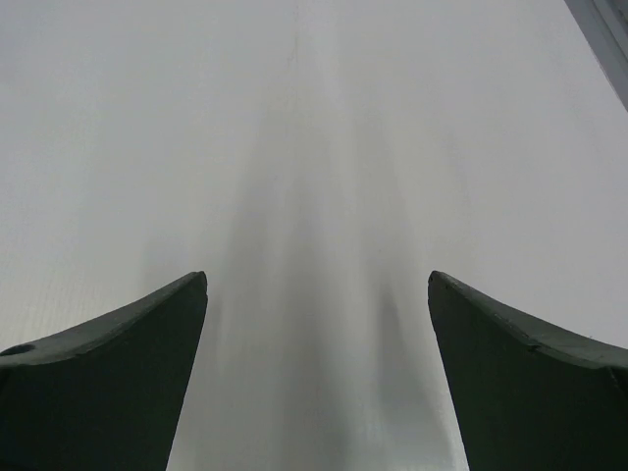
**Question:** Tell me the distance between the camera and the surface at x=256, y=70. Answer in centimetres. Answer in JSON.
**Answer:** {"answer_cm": 28.4}

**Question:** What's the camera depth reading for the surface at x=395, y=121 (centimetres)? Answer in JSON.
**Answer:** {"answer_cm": 25.3}

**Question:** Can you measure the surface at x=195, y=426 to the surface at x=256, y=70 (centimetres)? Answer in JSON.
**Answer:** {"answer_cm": 23.8}

